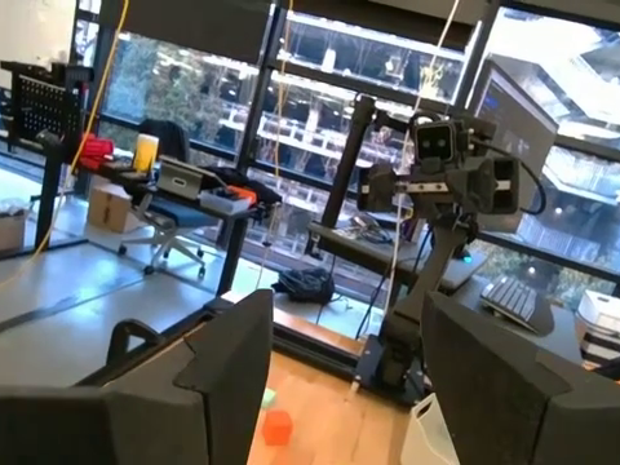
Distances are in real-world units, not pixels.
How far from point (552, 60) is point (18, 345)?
3.80 metres

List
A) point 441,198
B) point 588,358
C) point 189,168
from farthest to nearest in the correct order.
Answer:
point 588,358 > point 189,168 > point 441,198

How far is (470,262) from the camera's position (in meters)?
1.40

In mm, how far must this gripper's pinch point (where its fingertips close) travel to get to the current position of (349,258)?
1121

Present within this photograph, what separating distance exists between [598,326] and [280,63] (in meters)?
3.14

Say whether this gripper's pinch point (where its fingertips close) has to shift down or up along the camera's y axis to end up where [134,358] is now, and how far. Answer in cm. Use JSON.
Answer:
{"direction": "down", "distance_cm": 17.1}

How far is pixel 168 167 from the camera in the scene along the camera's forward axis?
2157mm

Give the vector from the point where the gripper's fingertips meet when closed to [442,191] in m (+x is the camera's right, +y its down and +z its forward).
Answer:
(0.150, -0.069, 0.395)

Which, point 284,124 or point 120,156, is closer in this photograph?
point 120,156

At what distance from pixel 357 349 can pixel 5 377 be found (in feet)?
5.39

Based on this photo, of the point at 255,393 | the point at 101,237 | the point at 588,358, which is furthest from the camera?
the point at 101,237

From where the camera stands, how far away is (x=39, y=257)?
110.25 inches

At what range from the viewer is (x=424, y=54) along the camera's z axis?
3.21 meters

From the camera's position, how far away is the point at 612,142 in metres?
3.06

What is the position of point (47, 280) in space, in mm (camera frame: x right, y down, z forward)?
(-1627, 301, 2559)

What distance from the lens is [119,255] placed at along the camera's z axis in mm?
3240

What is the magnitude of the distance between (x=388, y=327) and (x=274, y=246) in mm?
2998

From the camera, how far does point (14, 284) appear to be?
2.40 meters

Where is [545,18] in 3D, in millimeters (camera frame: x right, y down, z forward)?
(1720, -1561, 3032)

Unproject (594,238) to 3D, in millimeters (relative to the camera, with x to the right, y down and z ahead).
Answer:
(2201, 46, 3200)

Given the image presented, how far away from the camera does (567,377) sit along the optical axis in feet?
0.20

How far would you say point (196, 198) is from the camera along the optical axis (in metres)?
2.10

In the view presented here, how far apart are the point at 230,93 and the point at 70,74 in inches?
67.88

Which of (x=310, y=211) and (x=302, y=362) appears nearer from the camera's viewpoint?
(x=302, y=362)

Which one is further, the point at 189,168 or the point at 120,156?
the point at 120,156

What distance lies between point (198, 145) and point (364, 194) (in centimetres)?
352.4

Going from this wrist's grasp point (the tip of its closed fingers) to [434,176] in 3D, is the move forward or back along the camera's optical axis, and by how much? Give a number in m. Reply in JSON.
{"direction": "forward", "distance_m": 0.402}
